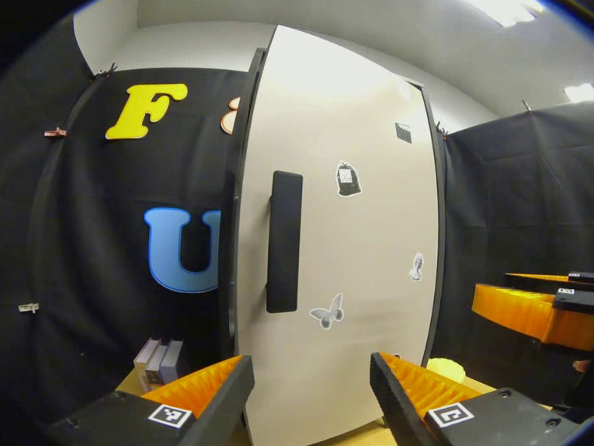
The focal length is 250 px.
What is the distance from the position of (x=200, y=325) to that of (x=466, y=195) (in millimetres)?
1425

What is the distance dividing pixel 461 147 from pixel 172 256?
5.166 ft

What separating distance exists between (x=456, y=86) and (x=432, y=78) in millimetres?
431

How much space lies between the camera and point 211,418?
0.068 meters

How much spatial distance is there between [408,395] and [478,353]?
132.8 centimetres

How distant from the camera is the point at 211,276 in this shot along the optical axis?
28.96 inches

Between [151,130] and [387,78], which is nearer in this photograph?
[387,78]

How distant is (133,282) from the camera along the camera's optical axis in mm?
661

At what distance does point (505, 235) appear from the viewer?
0.927 metres

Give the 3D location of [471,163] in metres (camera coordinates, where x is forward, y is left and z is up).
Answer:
(1.121, -0.980, 0.408)

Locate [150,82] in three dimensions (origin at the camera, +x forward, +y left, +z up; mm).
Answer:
(740, 616, 676)

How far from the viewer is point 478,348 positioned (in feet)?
2.797

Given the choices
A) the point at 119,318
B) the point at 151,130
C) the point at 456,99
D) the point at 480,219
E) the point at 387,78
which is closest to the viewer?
the point at 387,78

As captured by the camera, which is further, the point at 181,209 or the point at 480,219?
the point at 480,219

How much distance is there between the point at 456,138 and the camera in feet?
3.972

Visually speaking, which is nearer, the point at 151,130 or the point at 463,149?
the point at 151,130

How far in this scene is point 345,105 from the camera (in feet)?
1.058

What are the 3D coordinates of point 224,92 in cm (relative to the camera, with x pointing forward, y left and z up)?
(85.3, 29.8, 60.9)

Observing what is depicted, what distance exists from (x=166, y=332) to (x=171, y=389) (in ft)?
2.478

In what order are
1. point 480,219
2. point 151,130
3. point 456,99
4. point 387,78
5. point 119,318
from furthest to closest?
1. point 456,99
2. point 480,219
3. point 151,130
4. point 119,318
5. point 387,78

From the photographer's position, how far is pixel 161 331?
0.660 metres

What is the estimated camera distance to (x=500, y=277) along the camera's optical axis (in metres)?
0.899

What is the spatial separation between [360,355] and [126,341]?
0.800 metres
